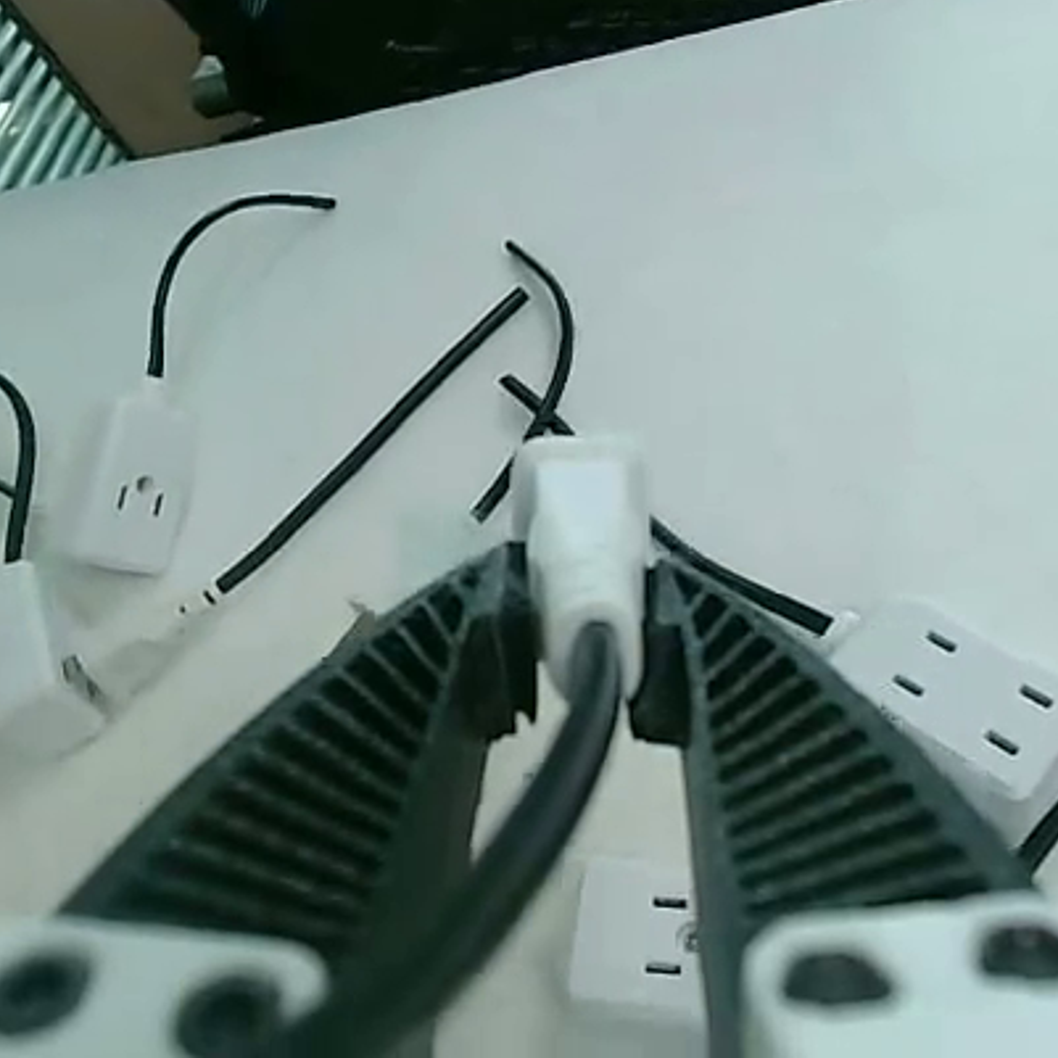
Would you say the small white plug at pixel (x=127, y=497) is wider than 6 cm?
nope
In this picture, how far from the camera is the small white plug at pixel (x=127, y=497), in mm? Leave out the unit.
332
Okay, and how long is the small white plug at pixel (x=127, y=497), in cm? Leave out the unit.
5.4
